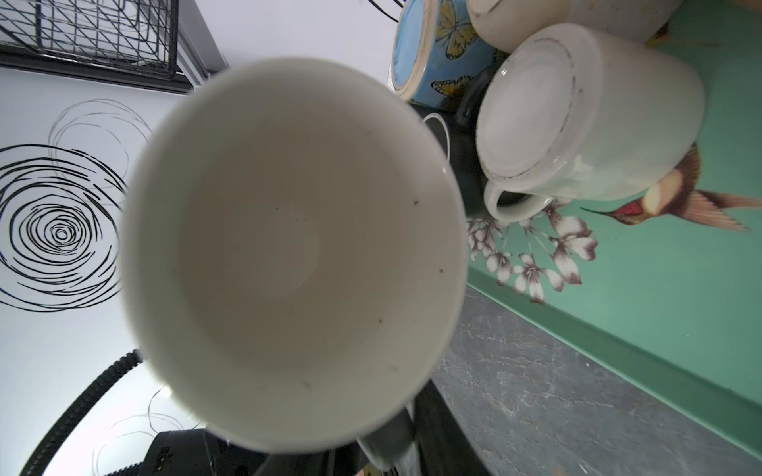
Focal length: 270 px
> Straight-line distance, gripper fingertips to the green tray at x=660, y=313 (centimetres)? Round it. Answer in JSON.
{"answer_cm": 18}
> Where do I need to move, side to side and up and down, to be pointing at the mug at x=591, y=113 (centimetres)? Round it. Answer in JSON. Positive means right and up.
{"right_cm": 10, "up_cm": 8}
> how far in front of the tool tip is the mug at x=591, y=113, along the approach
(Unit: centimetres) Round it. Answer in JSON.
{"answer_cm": 7}
